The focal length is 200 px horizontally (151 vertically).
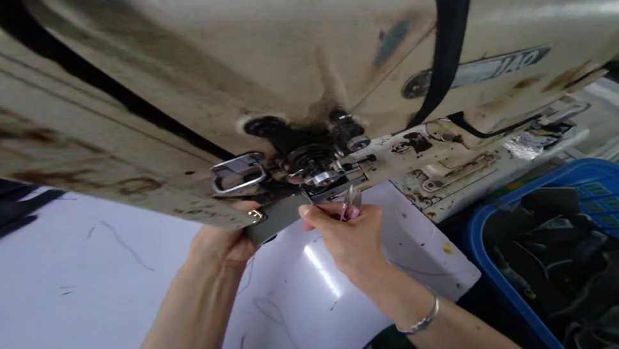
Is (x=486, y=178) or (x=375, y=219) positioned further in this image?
(x=486, y=178)

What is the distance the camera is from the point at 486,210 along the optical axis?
1.027 feet

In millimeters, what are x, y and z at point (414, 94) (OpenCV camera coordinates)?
(53, -57, 92)

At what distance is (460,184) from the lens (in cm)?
36.3

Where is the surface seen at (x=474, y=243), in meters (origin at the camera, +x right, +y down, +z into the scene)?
(0.283, 0.169, 0.301)

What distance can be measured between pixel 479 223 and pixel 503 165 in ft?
0.675

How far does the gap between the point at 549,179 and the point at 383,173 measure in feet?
1.292

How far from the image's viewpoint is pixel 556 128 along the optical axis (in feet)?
1.095

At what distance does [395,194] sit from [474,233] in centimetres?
17.0

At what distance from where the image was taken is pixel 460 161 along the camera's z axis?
0.308 meters

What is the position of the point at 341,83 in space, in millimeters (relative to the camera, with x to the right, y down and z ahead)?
(11, -49, 79)

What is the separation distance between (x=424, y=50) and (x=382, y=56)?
0.021m

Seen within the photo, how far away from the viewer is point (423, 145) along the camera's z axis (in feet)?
0.895

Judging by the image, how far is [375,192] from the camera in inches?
15.59

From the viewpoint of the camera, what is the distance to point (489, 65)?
3.09 inches

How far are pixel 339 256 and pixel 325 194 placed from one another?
10.2 cm

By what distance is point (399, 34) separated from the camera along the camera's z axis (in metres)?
0.062

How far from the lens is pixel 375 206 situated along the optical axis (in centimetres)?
23.5

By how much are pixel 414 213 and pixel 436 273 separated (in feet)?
0.426
